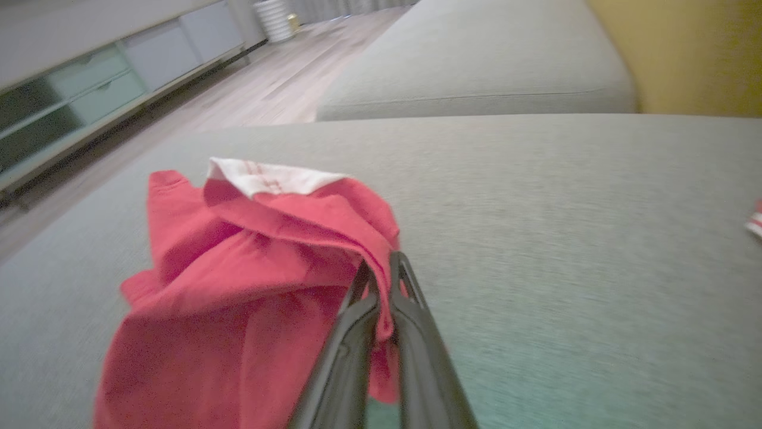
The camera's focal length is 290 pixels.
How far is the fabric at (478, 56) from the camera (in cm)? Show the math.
Real span ≈ 49.6 cm
Opposite edges: (354, 60), (617, 53)
Span in the image = √((617 − 354)² + (60 − 53)²) = 263 px
Distance from the camera = focal length × real span / span in the image = 290 × 49.6 / 263 = 54.7 cm
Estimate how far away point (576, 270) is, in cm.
16.3
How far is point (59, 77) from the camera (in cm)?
144.3
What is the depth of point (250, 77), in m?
2.23
